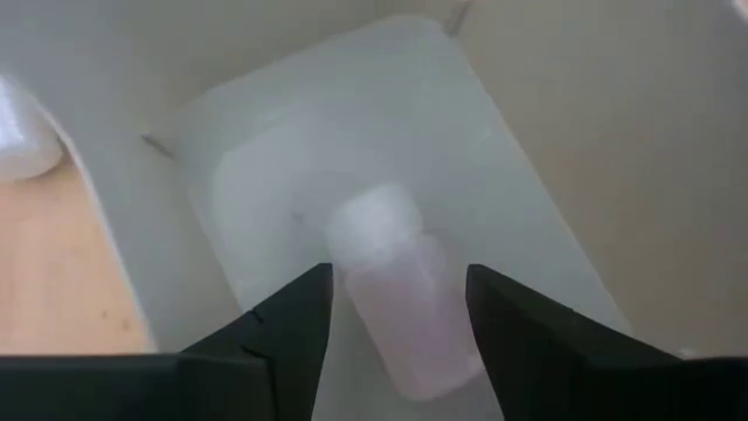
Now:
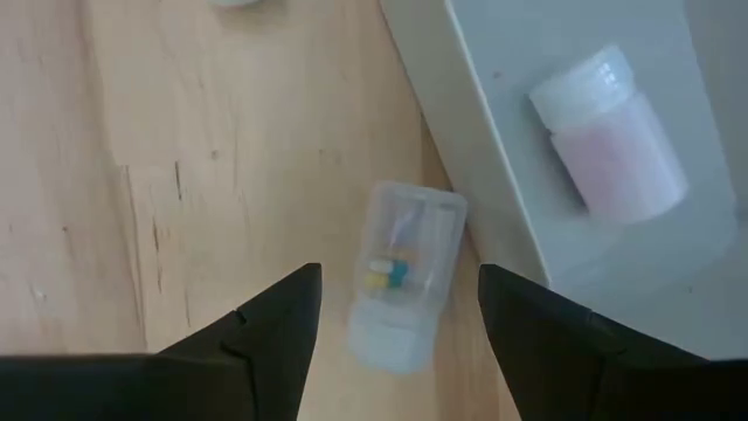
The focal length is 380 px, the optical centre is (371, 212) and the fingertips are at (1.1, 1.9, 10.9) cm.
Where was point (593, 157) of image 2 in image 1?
[382, 303]
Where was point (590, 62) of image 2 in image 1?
[371, 193]
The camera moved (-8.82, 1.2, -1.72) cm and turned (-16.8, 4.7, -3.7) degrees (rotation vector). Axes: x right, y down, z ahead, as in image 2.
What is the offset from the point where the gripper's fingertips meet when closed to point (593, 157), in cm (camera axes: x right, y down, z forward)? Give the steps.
In image 1: (382, 303)
Lens distortion: small
Without the rotation = (382, 303) rotated by (16.8, -4.7, 3.7) degrees = (349, 189)
Shift in x = 349 - 593 = -244 px
Pixels from centre = 349 - 371 = -22 px
Depth = (focal length * move right - pixels from centre * move ahead) / shift = (380 * (-8.82) - (-22) * (-1.72)) / (-244) = (-3351.6 - 37.84) / (-244) = -3389.44 / (-244) = 13.9 cm
Right of the camera = (x - centre x) * depth / focal length = (593 - 371) * 13.9 / 380 = 8.1 cm
Down from the camera = (y - centre y) * depth / focal length = (157 - 212) * 13.9 / 380 = -2.0 cm
Offset = (right, down, depth) - fingertips = (8.1, -2.0, 13.9) - (1.1, 1.9, 10.9) = (7.0, -3.9, 3.0) cm
Is that point where the fingertips would close? no
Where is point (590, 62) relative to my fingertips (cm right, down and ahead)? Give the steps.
In image 1: (371, 193)
Lens distortion: small
Without the rotation = (371, 193) rotated by (16.8, -4.7, 3.7) degrees = (344, 75)
Shift in x = 344 - 590 = -246 px
Pixels from centre = 344 - 371 = -27 px
Depth = (focal length * move right - pixels from centre * move ahead) / shift = (380 * (-8.82) - (-27) * (-1.72)) / (-246) = (-3351.6 - 46.44) / (-246) = -3398.04 / (-246) = 13.8 cm
Right of the camera ≈ 8.1 cm
Down from the camera ≈ -5.5 cm
Offset = (right, down, depth) - fingertips = (8.1, -5.5, 13.8) - (1.1, 1.9, 10.9) = (7.0, -7.4, 2.9) cm
Is that point where the fingertips would close? no
